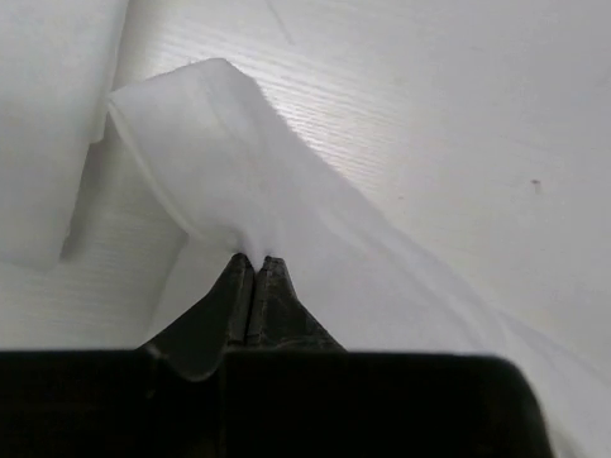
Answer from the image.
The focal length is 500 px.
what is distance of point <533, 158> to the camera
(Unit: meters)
0.305 meters
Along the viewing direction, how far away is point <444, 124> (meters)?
0.288 meters
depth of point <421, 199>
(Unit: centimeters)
29.2 centimeters
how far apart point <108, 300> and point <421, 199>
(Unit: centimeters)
18.3 centimeters
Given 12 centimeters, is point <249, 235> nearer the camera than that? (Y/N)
N
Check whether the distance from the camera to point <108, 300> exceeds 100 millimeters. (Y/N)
Y
